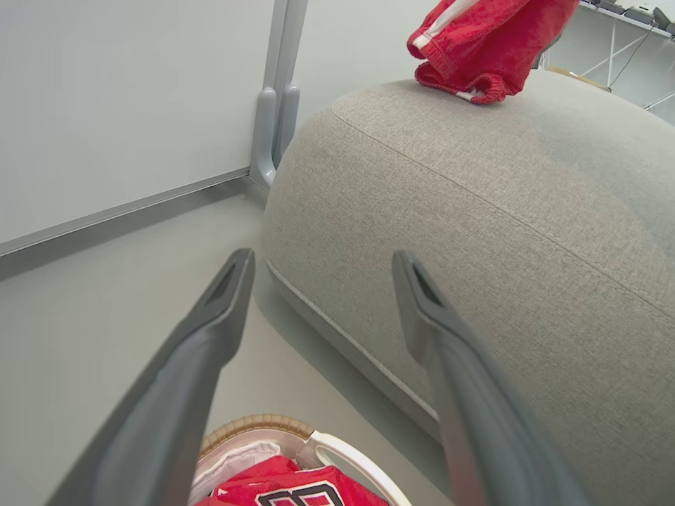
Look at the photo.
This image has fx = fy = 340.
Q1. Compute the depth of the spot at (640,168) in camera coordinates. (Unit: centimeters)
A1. Estimated at 36.8 cm.

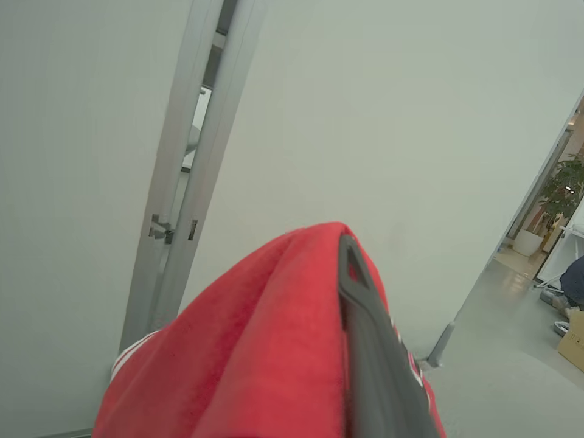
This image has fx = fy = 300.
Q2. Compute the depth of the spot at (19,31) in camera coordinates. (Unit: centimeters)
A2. Estimated at 32.8 cm.

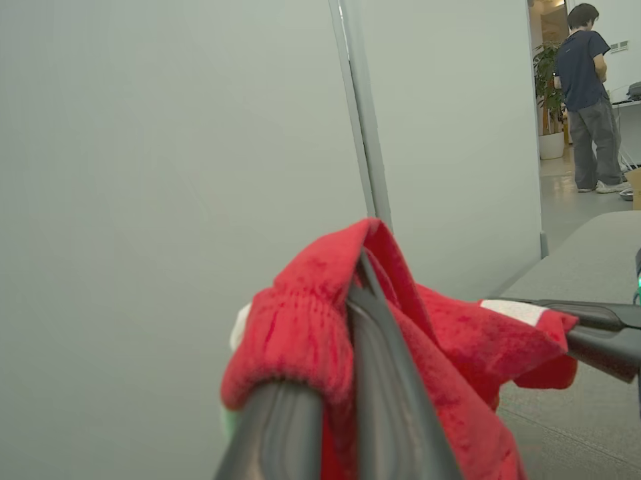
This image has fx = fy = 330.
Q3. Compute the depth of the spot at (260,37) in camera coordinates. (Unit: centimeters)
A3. Estimated at 60.4 cm.

